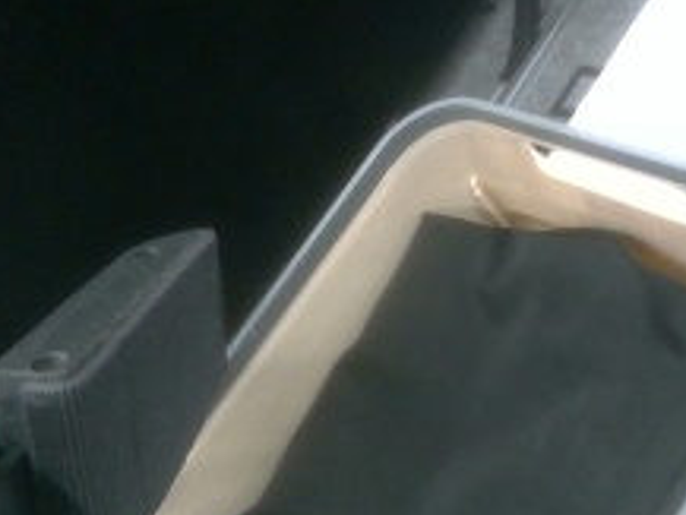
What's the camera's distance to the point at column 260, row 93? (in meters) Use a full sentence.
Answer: From where the picture was taken, the point at column 260, row 93 is about 1.118 meters away.
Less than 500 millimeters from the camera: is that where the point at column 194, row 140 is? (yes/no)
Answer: No
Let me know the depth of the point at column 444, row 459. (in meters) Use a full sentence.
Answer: Relative to the camera, the point at column 444, row 459 sits at a depth of 0.283 meters.
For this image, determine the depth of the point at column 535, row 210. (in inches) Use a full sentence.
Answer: The camera is separated from the point at column 535, row 210 by 12.4 inches.
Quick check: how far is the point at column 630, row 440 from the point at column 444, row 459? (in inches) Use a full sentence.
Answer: Measured point to point, the point at column 630, row 440 and the point at column 444, row 459 are 3.2 inches apart.
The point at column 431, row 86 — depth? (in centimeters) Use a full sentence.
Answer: The estimated depth of the point at column 431, row 86 from the camera is 138.4 centimeters.
